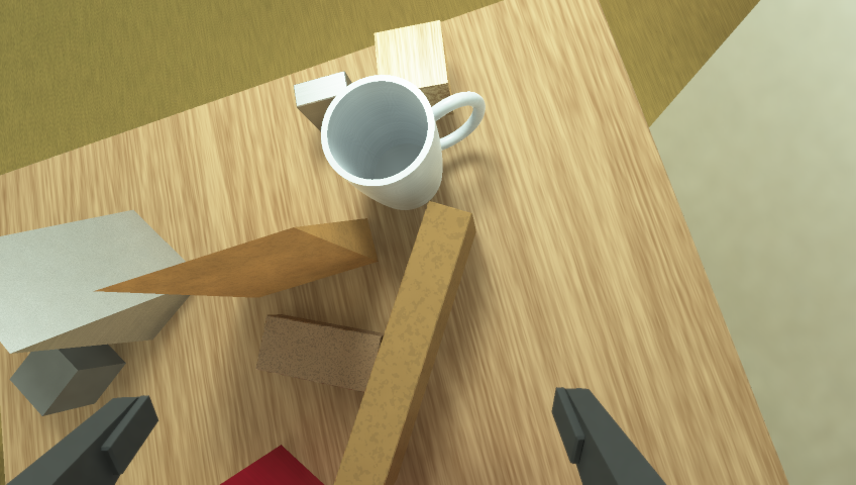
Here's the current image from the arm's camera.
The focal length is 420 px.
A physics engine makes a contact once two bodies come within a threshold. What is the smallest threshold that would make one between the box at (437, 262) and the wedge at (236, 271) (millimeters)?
43

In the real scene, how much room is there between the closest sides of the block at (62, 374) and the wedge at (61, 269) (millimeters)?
34

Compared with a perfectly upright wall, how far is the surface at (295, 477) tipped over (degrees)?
0

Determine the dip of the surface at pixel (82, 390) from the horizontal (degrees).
90

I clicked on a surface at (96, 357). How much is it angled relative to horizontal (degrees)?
90

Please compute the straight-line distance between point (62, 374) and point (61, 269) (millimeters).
92

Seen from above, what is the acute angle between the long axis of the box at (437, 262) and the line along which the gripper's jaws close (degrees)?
71

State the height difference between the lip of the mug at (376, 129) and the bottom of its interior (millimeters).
100

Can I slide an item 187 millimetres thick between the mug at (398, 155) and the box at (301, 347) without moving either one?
no

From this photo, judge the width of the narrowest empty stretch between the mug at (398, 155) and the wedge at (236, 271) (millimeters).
20

